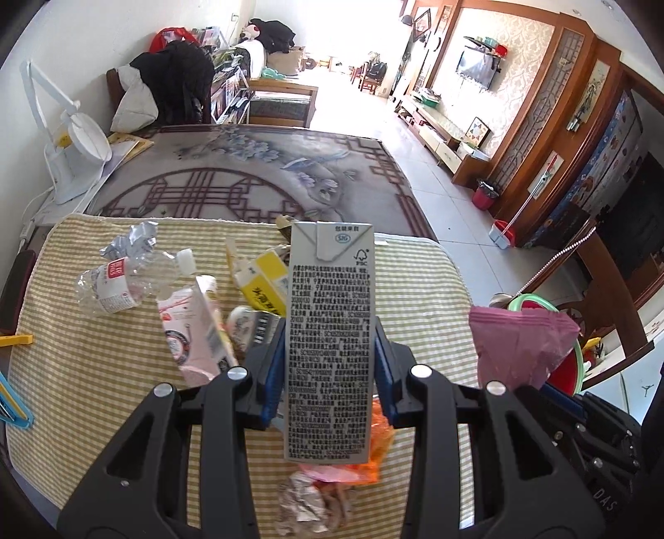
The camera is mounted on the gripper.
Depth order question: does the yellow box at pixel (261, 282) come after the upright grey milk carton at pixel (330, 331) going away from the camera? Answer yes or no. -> Yes.
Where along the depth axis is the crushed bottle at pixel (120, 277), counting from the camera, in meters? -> 0.214 meters.
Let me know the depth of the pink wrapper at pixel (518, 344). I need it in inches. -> 3.6 inches.
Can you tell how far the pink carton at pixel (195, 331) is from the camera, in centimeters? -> 21.9 centimeters.
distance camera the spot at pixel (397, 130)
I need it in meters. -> 2.969 meters.
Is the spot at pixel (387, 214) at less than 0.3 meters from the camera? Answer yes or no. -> No.
